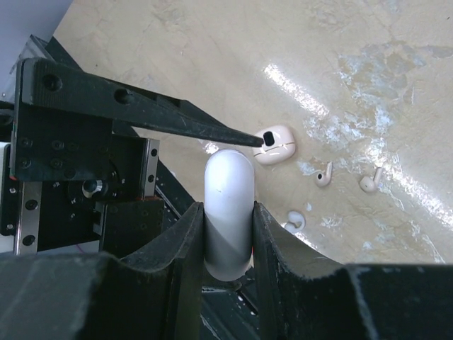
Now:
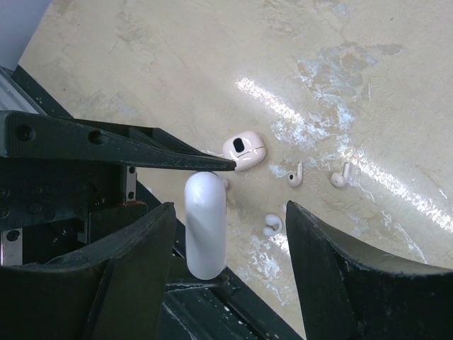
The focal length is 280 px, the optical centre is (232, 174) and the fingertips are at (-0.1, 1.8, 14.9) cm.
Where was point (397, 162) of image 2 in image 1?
[434, 172]
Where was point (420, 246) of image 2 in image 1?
[447, 261]
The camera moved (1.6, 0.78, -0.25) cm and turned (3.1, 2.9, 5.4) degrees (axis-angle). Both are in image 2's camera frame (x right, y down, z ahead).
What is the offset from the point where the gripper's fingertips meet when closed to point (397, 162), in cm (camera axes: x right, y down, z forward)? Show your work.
Match in image 1: (434, 172)
Lens distortion: small
Without the rotation = (434, 172) rotated by (-3.1, -2.9, -5.4) degrees = (413, 169)
Parallax in x = 413 - 397 = 16 px
Pixels from centre = 413 - 232 = 181 px
Depth = (focal length × move right - pixels from centre × move ahead) / parallax = (280 × 1.6 - 181 × (-0.25)) / 16 = (448 - (-45.25)) / 16 = 493.25 / 16 = 30.8 cm
Right of the camera ≈ 18.4 cm
Down from the camera ≈ -1.3 cm
From the fingertips = (right, down, depth) - fingertips = (18.4, -1.3, 30.8) - (-0.1, 1.8, 14.9) = (18.5, -3.1, 15.9) cm
If I closed now, would that point be between the fingertips? no
